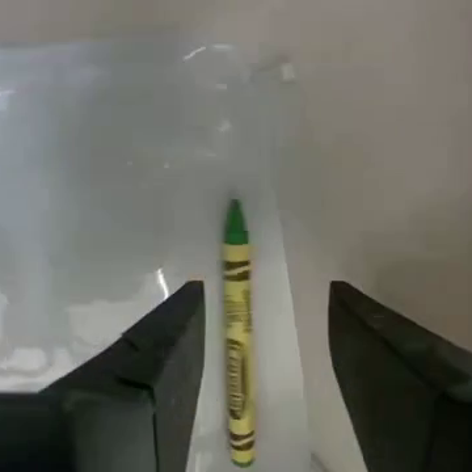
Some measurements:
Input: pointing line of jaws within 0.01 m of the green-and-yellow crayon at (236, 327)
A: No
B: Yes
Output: A
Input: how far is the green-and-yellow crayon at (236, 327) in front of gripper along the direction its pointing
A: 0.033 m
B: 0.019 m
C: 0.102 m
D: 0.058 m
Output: B
